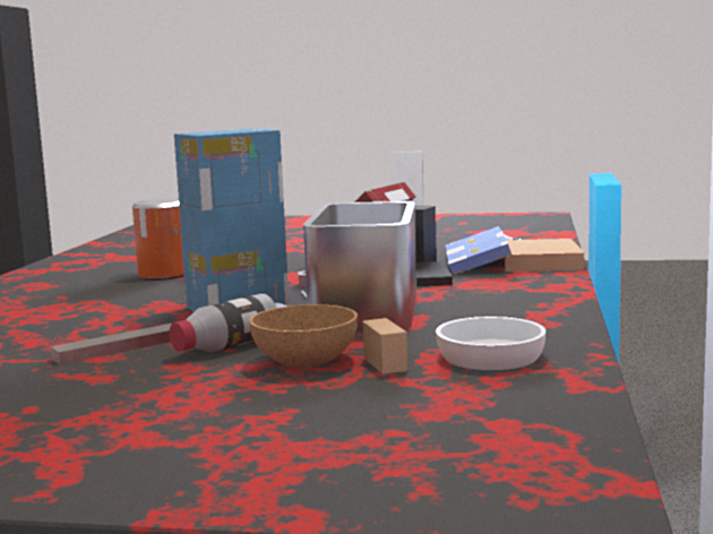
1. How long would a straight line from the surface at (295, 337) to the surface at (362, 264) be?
Around 173 millimeters
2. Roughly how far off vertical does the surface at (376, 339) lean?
Around 1°
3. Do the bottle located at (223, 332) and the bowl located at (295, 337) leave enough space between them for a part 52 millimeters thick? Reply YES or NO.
NO
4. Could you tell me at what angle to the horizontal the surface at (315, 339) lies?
Around 81°
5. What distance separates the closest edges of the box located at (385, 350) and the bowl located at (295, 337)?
Around 5 millimeters
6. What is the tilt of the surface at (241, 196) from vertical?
Around 0°
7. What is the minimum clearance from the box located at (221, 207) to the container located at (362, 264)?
Around 39 millimeters
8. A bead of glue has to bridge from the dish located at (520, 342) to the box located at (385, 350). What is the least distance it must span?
Around 39 millimeters
